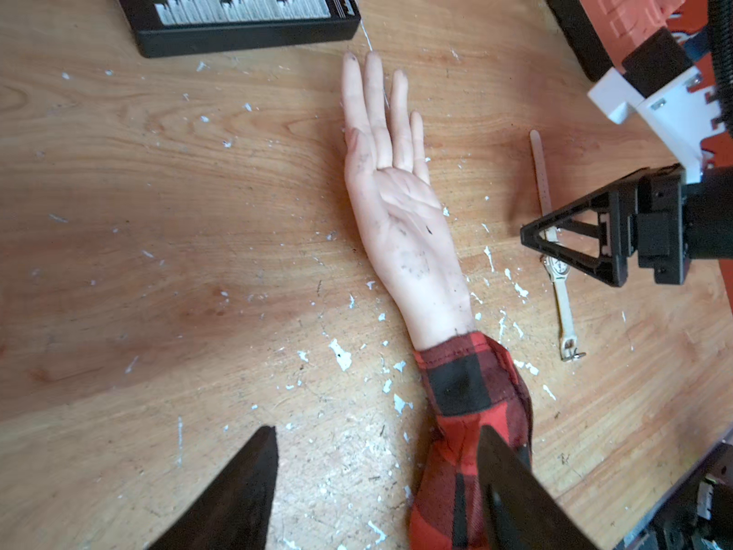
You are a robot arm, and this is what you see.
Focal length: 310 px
Straight-line distance, gripper fingertips to the red sleeve, in mm? Roughly is fine. Digits only. Answer: 107
